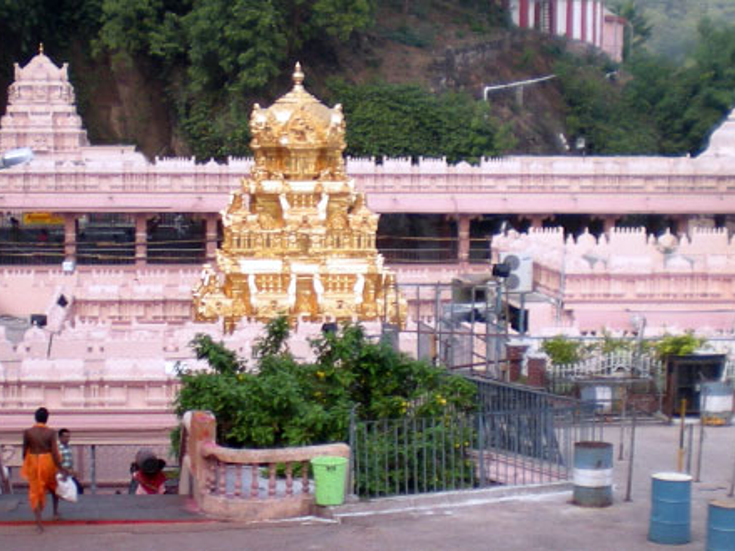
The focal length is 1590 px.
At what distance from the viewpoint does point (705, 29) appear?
67642mm

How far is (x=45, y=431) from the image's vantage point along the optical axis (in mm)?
14361

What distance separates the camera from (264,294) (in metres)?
30.8

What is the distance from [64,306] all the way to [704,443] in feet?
53.0

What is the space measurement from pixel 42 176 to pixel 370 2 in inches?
677

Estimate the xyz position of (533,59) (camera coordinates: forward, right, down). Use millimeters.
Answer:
(63480, 6603, -8603)

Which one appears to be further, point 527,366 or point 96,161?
point 96,161

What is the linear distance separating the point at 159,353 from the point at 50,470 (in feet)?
33.8

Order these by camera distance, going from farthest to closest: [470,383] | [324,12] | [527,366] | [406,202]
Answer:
[324,12]
[406,202]
[527,366]
[470,383]

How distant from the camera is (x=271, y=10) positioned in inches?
1978

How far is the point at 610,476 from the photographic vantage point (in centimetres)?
1503

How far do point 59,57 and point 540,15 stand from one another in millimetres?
22740

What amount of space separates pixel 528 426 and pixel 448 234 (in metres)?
30.5

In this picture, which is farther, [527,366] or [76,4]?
[76,4]

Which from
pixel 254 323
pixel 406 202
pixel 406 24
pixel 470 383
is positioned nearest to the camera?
pixel 470 383

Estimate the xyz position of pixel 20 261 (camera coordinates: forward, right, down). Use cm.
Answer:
(4228, -930, -38)

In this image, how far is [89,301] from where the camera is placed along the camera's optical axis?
32.0m

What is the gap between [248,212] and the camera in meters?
32.1

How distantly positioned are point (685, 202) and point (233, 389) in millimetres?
30262

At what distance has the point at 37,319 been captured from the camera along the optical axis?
28.6m

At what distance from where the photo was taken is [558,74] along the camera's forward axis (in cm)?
6214

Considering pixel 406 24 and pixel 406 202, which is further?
pixel 406 24

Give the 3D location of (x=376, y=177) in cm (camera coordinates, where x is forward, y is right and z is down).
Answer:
(4223, 24, -260)
